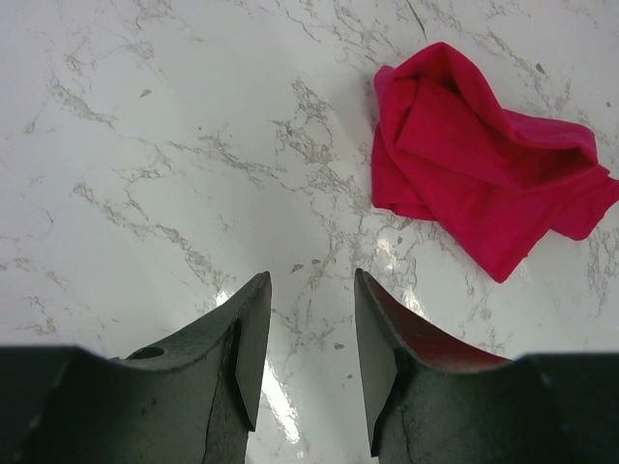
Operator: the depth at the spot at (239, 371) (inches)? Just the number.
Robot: 3.5
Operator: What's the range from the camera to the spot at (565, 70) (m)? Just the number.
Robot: 0.434
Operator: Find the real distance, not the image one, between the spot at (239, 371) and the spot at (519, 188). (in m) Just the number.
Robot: 0.325
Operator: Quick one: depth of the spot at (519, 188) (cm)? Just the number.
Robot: 33.4
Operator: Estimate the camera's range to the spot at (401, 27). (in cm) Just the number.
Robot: 40.9
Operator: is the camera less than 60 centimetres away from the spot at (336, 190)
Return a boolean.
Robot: true
